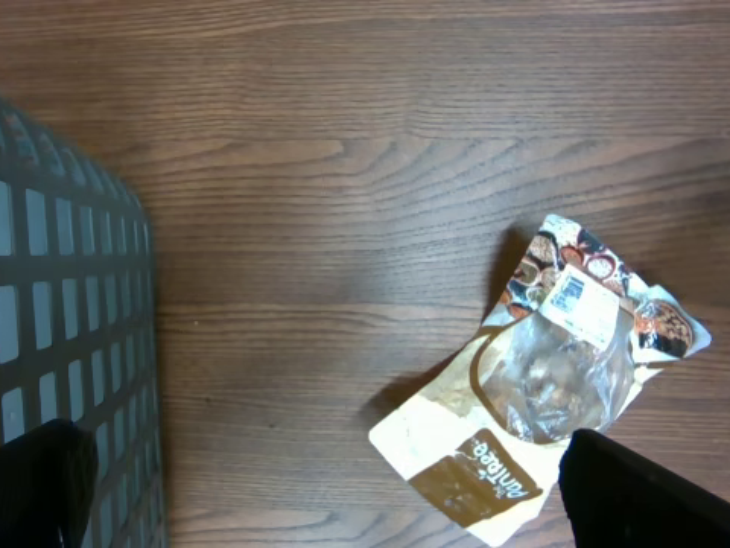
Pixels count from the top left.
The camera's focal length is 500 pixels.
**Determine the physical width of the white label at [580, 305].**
4.7 cm

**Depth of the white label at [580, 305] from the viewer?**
31.9 cm

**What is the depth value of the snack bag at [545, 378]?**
33.6 cm

